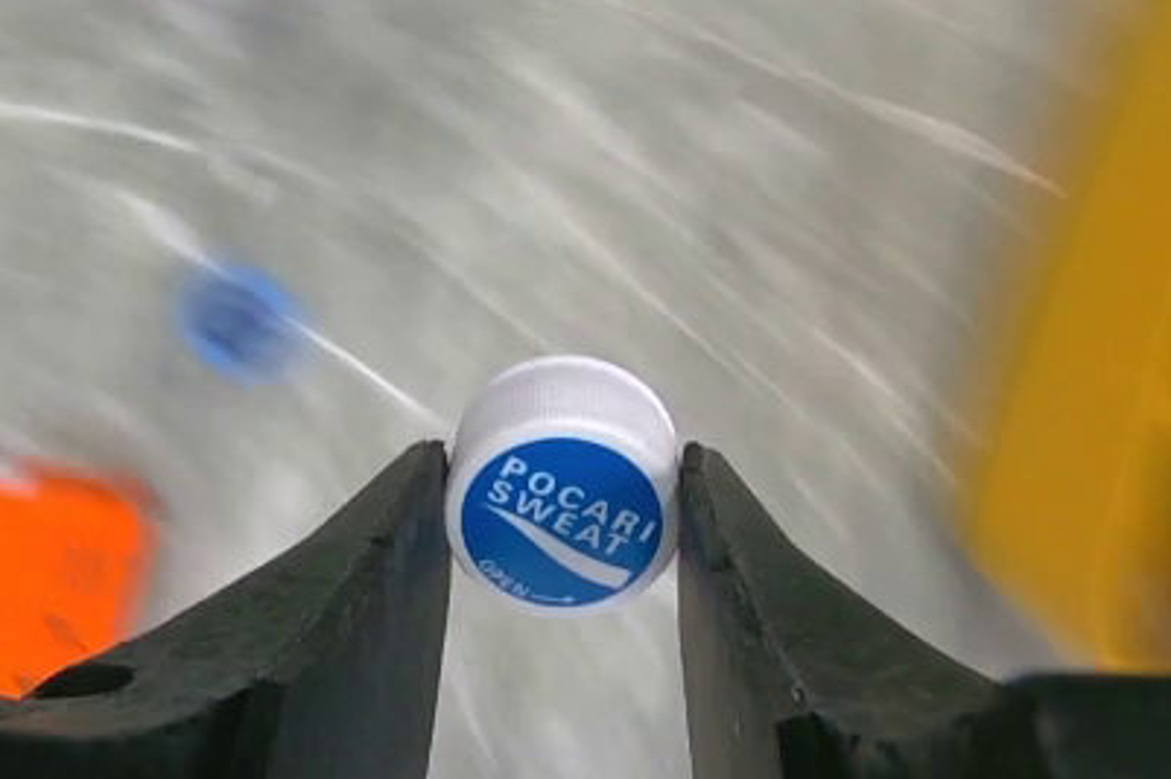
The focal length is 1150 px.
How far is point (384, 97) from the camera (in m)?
0.336
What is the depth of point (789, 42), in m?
0.374
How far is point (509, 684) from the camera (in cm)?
40.0
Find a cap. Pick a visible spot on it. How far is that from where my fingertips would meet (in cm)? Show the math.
Where the fingertips would meet: pixel (561, 474), depth ≈ 14.9 cm
Cap: pixel (565, 453), depth ≈ 13.2 cm
Forward = object depth - fingertip depth = 13.2 - 14.9 = -1.7 cm
Right of the fingertips ≈ 0.1 cm
Down from the fingertips ≈ -0.4 cm
Distance = √(forward² + right² + down²) = √((-1.7)² + 0.1² + (-0.4)²) = 1.7 cm
